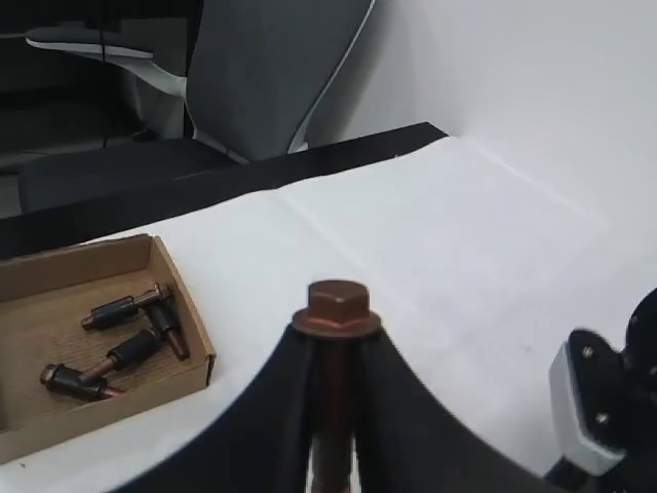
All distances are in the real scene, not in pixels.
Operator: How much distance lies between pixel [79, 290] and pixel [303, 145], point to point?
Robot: Looks like 61.0 cm.
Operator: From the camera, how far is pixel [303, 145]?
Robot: It's about 100.3 cm away.
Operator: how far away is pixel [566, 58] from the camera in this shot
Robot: It's roughly 69.6 cm from the lens.
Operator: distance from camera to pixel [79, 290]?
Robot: Approximately 46.0 cm.
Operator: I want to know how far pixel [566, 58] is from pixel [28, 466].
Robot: Looks like 74.2 cm.
